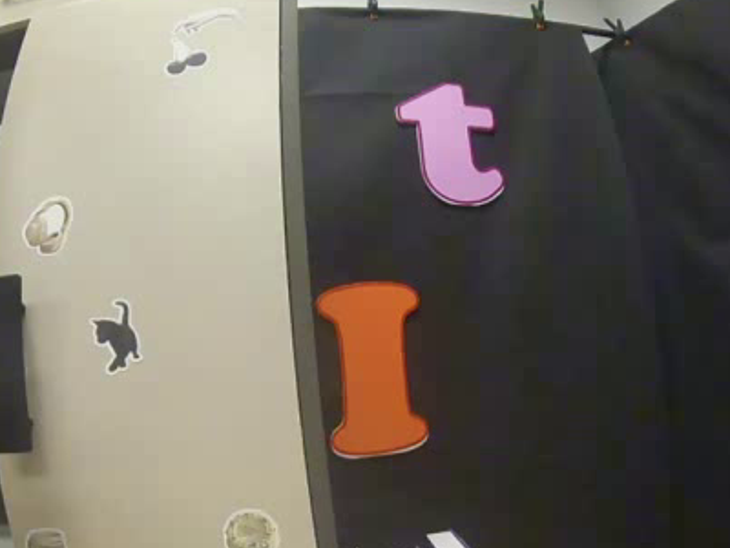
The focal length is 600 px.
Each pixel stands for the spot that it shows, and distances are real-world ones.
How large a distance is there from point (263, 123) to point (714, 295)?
88.0 cm

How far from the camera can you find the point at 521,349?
1047mm

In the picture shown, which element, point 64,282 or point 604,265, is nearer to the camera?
point 64,282

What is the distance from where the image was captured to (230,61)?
1.655 feet

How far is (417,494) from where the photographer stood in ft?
3.161

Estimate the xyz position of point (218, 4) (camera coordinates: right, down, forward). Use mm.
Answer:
(-148, -316, 522)

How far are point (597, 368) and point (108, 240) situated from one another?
92.5cm

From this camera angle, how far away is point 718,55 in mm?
928

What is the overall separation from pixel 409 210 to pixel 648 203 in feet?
1.646

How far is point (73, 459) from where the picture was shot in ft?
1.288

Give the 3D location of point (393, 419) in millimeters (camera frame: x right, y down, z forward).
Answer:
(49, 286, 983)

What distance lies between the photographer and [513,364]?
3.410ft

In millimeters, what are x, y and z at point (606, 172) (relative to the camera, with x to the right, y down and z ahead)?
(506, -263, 1159)

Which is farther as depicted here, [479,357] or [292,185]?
[479,357]

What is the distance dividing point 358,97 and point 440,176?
252 millimetres

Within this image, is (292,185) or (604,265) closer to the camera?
(292,185)

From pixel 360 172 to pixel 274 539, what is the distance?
0.832 metres

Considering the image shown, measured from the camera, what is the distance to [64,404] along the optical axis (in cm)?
40.1

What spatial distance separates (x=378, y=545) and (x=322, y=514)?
62.1cm

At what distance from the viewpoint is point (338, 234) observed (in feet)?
3.486

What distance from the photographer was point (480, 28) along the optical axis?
4.070 ft
